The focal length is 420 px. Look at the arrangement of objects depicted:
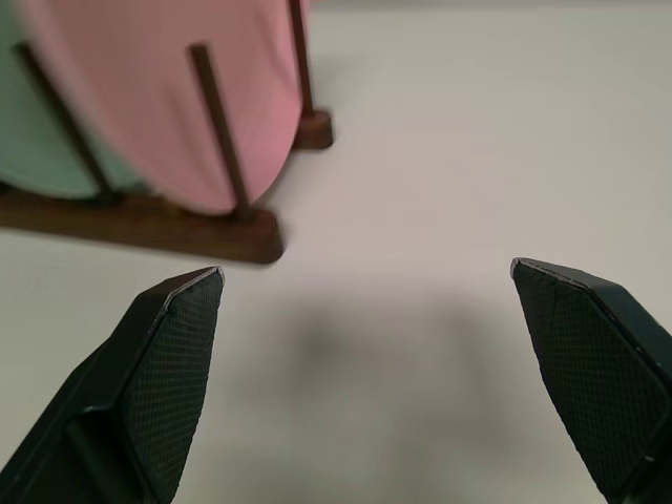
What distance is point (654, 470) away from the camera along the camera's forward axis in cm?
6.1

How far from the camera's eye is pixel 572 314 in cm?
7.7

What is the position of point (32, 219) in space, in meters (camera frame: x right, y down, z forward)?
(-0.160, -0.017, 0.219)

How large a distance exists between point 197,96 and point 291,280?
0.303 feet

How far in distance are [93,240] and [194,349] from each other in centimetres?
16.9

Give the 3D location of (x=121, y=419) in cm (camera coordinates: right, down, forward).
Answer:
(-2.9, 2.4, 5.7)

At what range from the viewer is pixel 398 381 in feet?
0.50

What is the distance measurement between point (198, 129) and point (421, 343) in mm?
130

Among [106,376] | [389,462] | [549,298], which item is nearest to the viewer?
[106,376]

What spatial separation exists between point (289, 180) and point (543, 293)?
19.4cm

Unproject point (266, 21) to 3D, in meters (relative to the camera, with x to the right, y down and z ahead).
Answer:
(-0.038, -0.134, 0.240)

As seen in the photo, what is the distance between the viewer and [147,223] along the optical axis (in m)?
0.21

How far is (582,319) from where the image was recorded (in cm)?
7.4

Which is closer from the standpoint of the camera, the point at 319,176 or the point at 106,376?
the point at 106,376

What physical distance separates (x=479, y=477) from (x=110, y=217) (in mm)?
198

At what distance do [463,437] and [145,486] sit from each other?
0.10m

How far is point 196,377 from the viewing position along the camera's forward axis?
0.274 ft

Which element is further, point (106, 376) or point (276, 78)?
point (276, 78)

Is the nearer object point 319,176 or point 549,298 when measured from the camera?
point 549,298

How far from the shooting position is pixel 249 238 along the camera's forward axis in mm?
193

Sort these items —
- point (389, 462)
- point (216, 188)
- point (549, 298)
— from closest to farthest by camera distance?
1. point (549, 298)
2. point (389, 462)
3. point (216, 188)

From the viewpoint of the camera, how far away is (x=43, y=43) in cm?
11.2

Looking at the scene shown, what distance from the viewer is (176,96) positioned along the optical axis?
0.553 feet
